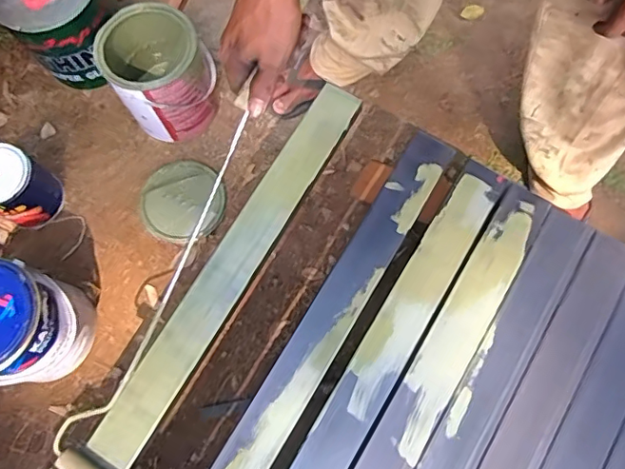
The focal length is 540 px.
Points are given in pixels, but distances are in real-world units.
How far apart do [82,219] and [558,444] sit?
33.00 inches

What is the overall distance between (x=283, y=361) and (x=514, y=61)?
77.0 centimetres

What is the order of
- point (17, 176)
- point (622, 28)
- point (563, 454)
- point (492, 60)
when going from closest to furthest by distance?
point (622, 28) < point (563, 454) < point (17, 176) < point (492, 60)

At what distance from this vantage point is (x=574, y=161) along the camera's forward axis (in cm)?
83.4

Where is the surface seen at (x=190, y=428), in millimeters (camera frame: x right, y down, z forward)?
(-196, 313, 897)

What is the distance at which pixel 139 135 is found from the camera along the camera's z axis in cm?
103.4

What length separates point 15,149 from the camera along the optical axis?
0.900 meters

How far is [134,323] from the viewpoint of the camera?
0.945m

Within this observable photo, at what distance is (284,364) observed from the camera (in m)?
0.646

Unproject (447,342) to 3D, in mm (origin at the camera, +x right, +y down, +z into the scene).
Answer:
(161, 128, 641)

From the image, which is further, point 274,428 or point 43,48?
point 43,48

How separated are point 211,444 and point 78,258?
0.398m

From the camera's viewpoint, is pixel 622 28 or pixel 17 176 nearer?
pixel 622 28

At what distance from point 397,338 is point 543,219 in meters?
0.237

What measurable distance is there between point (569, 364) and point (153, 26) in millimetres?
853

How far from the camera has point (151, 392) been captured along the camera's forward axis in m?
0.645

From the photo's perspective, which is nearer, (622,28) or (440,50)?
(622,28)

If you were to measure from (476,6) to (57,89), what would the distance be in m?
0.862

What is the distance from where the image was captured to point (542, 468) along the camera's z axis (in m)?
0.606

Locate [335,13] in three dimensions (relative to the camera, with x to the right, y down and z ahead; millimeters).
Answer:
(39, -376, 895)

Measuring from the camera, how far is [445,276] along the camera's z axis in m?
0.660

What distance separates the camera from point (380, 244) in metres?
0.672

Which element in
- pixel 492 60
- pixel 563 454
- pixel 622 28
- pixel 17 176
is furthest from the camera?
pixel 492 60
